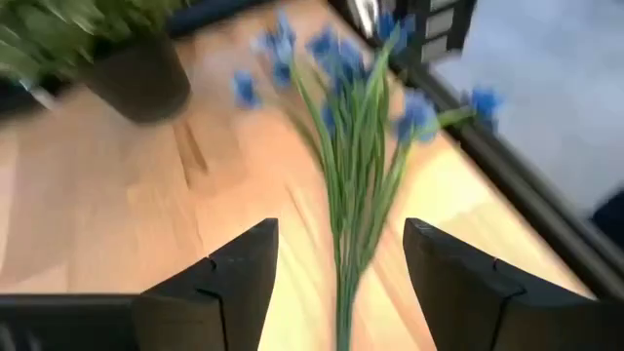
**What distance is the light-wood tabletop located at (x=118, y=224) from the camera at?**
8.9 in

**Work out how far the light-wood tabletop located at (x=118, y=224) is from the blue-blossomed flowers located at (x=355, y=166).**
6.9 in

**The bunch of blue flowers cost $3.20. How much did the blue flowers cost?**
$3.20

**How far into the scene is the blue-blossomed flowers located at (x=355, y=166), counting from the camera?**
8.1 in

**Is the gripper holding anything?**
No, its jaws are open and it doesn't appear to be holding anything.

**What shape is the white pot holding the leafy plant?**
The pot is dark, and looks round.

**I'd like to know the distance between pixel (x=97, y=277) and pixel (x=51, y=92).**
8.6 in

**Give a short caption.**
Blue flowers on a wooden table before an open gripper

